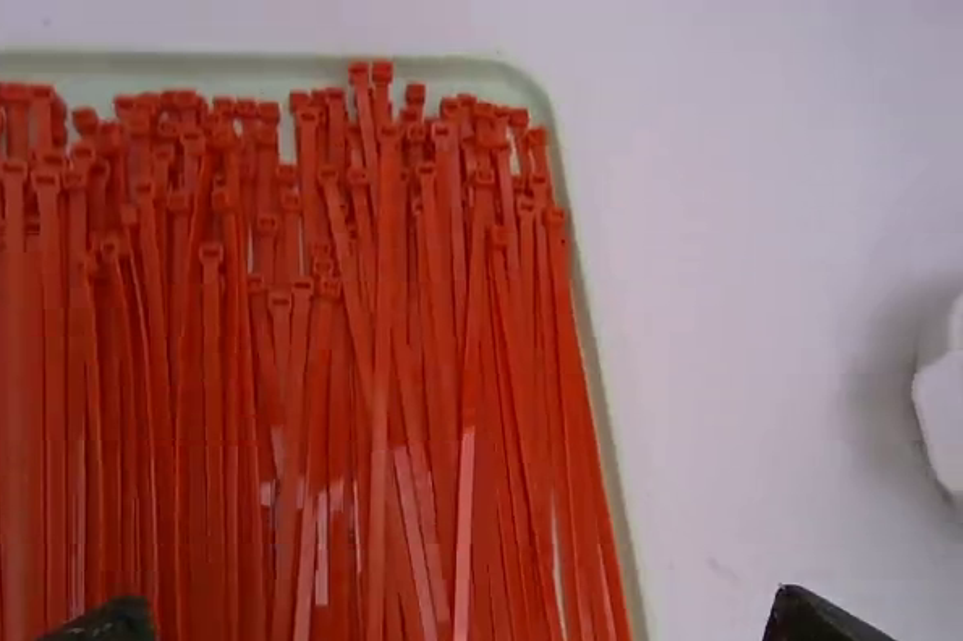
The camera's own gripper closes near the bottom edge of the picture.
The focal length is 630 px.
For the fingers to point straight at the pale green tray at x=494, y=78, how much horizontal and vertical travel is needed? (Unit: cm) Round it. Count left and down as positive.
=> [-2, -8]
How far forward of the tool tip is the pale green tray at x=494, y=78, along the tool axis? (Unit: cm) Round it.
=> 27
